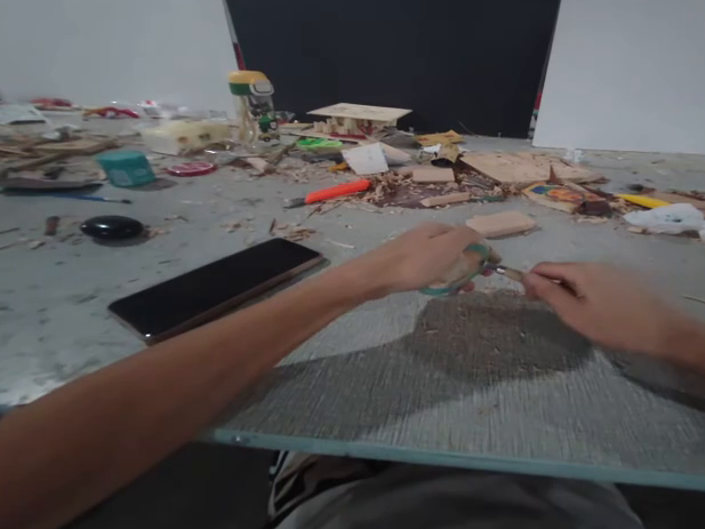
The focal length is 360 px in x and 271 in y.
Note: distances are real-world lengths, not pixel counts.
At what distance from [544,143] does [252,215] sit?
4.445ft

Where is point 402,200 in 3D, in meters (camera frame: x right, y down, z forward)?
(0.075, -0.130, 0.551)

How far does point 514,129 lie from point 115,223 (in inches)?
55.26

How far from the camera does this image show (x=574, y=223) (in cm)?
45.0

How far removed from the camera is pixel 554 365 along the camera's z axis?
0.269 metres

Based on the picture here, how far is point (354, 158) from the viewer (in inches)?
26.42

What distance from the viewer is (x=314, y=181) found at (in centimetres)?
64.5

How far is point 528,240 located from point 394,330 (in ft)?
0.776

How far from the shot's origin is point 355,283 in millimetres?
250

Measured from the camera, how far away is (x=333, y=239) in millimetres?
463

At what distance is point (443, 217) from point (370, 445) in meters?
0.350

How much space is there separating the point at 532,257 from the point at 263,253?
0.998ft

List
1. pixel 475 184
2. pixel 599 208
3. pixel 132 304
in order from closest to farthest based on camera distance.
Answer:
pixel 132 304
pixel 599 208
pixel 475 184

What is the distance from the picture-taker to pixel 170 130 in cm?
77.0

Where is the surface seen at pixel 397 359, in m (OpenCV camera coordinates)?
(0.037, 0.093, 0.297)

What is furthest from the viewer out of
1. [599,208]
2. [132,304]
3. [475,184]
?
[475,184]

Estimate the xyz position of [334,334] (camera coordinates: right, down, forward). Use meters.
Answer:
(-0.011, 0.073, 0.328)

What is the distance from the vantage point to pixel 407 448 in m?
0.242

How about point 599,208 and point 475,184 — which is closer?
point 599,208

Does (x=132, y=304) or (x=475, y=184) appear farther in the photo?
(x=475, y=184)

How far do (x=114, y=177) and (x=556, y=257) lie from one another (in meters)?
0.670

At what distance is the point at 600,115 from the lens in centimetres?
126.4
